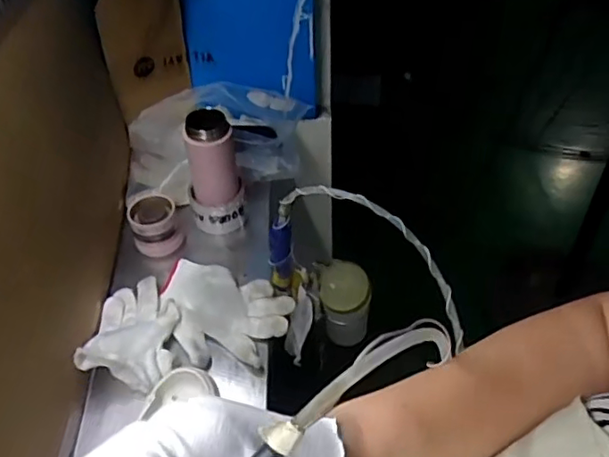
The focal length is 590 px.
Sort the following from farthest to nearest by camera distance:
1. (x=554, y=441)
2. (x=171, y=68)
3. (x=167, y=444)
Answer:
(x=171, y=68) → (x=554, y=441) → (x=167, y=444)

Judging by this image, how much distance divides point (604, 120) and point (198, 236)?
2.853 ft

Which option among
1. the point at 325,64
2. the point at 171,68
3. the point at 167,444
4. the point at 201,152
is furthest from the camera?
the point at 325,64

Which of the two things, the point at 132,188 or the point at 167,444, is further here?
the point at 132,188

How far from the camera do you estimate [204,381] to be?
67.3 centimetres

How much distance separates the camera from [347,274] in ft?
2.831

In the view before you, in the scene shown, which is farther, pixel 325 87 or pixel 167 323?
pixel 325 87

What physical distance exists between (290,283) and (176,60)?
41.4 cm

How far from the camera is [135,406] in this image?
2.329ft

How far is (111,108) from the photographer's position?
89.4cm

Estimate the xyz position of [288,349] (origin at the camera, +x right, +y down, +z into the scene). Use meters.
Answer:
(-0.023, 0.176, 0.858)

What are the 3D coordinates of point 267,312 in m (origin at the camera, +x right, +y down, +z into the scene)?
(-0.047, 0.110, 0.769)

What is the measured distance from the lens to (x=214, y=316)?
2.514ft

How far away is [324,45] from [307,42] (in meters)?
0.047

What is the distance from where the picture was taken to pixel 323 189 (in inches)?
24.04

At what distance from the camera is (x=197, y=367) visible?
70.8 cm

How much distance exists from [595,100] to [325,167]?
0.562m

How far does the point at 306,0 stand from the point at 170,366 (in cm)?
57.3

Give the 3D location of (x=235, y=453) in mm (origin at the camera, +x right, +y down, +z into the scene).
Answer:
(-27, 88, 231)

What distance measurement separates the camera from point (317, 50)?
0.992 m

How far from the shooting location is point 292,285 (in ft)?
2.614

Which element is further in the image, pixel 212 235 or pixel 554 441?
pixel 212 235

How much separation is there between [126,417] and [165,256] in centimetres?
25.8
